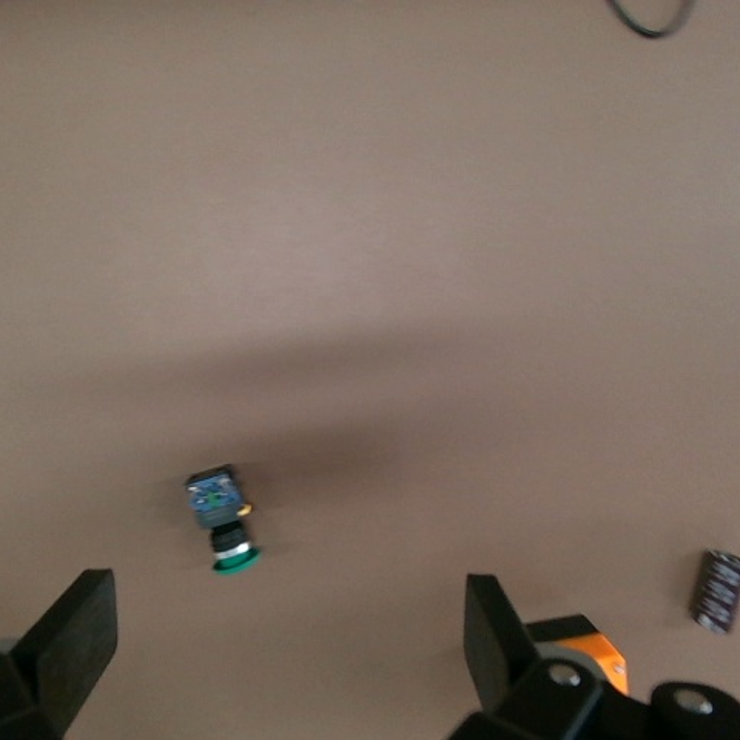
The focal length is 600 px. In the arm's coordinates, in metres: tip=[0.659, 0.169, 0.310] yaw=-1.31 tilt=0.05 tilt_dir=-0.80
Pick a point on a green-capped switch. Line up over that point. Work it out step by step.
Green-capped switch: at (222, 524)
Where the gripper would land: (302, 411)
Error right in the picture ≈ -0.063 m
Error up in the picture ≈ -0.086 m
Picture right, in the arm's axes = (cos(yaw), sin(yaw)) = (cos(-1.31), sin(-1.31)) = (0.258, -0.966)
Picture up, in the arm's axes = (-sin(yaw), cos(yaw)) = (0.966, 0.258)
Move = error right × picture right + error up × picture up = -0.063 × (0.258, -0.966) + (-0.086) × (0.966, 0.258) = (-0.099, 0.039) m
Goal = tip + move = (0.659, 0.169) + (-0.099, 0.039) = (0.560, 0.208) m
Distance to move = √((-0.099)² + 0.039²) = 0.106 m
Lined up before moving (within 0.02 m)? 0.106 ≥ 0.02, so no
